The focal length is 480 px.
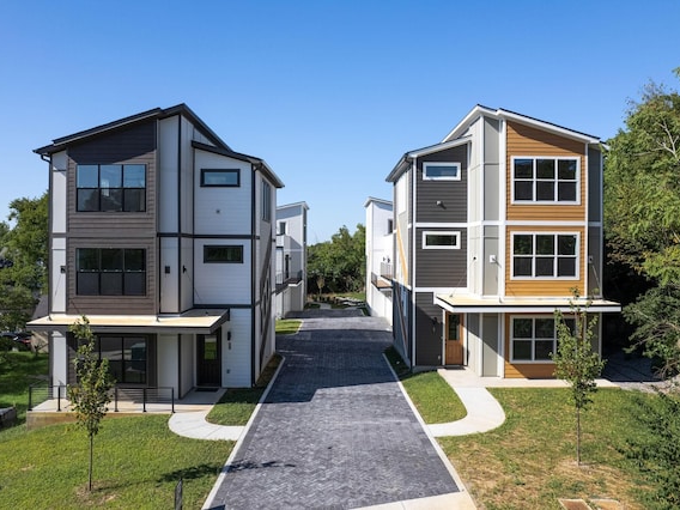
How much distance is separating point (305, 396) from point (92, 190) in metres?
10.3

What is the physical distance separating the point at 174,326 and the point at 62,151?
742 cm

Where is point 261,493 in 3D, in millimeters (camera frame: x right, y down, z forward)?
(-1594, 4850, 9695)

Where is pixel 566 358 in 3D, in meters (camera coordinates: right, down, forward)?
(5.38, 2.46, 11.44)

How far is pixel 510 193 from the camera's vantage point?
61.4 feet

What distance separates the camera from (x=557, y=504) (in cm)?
914

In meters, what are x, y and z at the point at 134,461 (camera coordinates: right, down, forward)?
(-4.85, 4.88, 11.22)

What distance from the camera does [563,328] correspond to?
11858 mm

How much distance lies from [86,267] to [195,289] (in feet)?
12.4

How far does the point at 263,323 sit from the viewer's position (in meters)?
20.8

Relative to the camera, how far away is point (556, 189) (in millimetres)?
18739

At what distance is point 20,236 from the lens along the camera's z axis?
1496 inches

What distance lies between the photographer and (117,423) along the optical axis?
1399 cm

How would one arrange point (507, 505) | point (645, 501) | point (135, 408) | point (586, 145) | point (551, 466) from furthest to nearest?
point (586, 145), point (135, 408), point (551, 466), point (507, 505), point (645, 501)

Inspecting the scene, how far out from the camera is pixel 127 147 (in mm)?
16344

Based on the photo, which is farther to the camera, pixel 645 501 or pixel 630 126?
pixel 630 126

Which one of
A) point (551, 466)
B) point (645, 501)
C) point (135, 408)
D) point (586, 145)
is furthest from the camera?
point (586, 145)

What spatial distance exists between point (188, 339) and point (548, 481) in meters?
12.3

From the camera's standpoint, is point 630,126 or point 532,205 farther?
point 532,205

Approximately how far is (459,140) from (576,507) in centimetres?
1447

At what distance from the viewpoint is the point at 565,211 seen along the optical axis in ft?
61.5

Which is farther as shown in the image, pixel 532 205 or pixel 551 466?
pixel 532 205

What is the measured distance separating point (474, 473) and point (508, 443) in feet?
7.10
